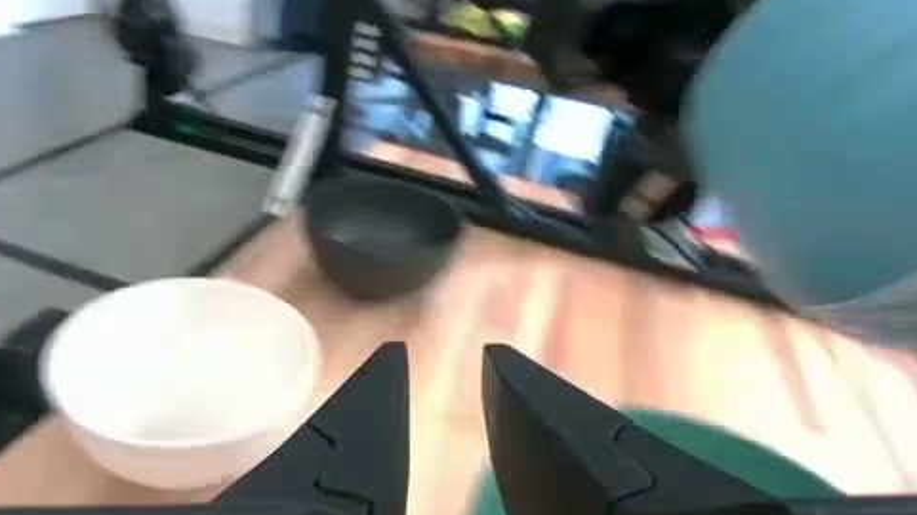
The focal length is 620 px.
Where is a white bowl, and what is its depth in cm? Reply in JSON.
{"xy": [182, 361], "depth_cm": 41.2}
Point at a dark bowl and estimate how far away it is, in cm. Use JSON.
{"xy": [386, 227], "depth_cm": 61.8}
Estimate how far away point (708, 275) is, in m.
0.680
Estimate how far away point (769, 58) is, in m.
0.137
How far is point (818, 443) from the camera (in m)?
0.490
